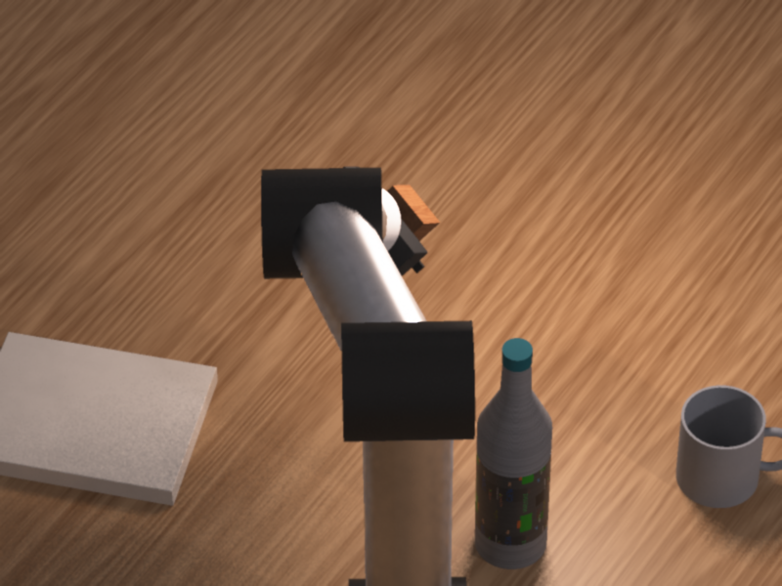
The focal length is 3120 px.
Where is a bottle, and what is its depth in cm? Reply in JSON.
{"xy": [513, 467], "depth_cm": 312.4}
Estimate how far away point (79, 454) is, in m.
3.324
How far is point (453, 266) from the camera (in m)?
3.542
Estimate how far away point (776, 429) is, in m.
3.263
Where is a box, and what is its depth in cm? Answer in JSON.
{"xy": [99, 417], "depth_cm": 335.9}
